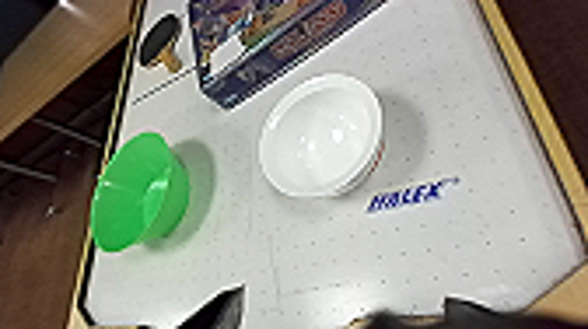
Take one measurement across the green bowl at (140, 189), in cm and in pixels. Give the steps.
True size ≈ 18.7 cm
Edges: (140, 134), (140, 239)
Apparent size = 239 − 134 = 105 px
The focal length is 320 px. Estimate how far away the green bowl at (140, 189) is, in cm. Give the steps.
Distance = focal length × true size / apparent size = 320 × 18.7 / 105 = 57.0 cm
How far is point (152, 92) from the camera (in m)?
0.74
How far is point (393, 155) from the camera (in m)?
0.36
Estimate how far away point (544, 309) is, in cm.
23.6
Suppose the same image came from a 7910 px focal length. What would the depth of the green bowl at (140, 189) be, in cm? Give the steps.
Distance = focal length × true size / apparent size = 7910 × 18.7 / 105 = 1408.7 cm
